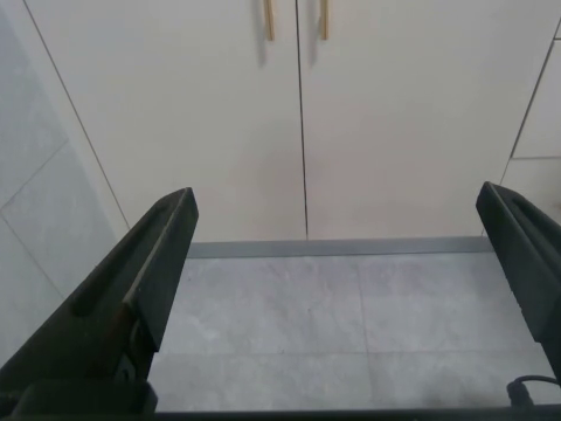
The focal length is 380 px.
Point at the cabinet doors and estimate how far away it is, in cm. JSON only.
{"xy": [306, 117], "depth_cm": 66.9}
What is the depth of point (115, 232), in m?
0.844
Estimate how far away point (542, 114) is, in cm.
66.8
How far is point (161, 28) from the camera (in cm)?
56.7
